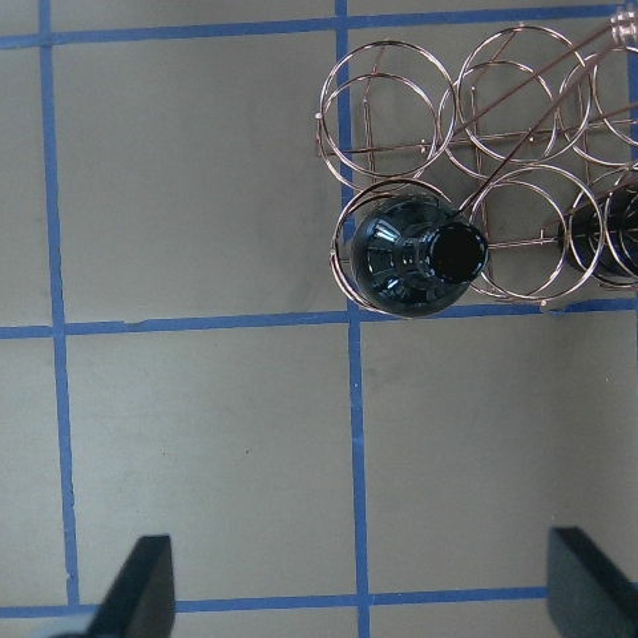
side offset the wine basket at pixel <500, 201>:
Right: 14.3 centimeters.
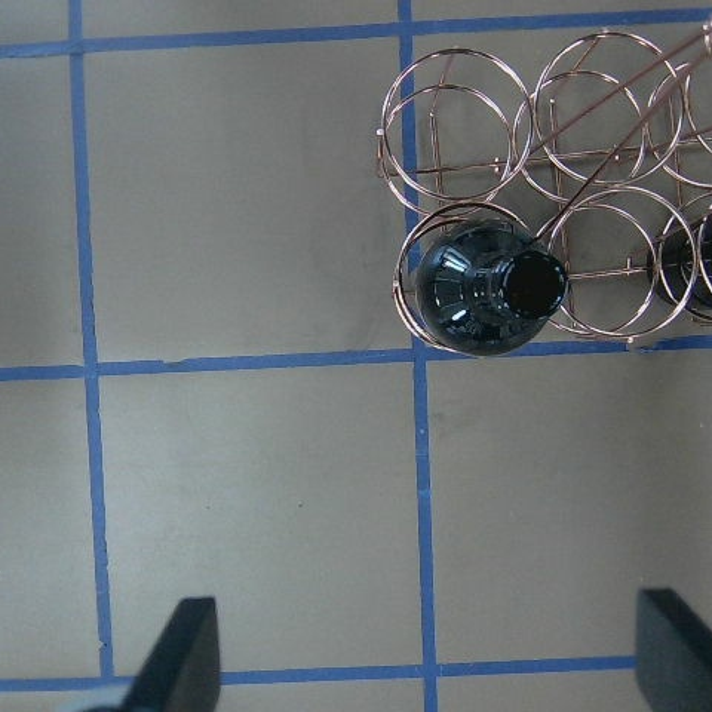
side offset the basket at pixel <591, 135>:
Right: 14.8 centimeters.
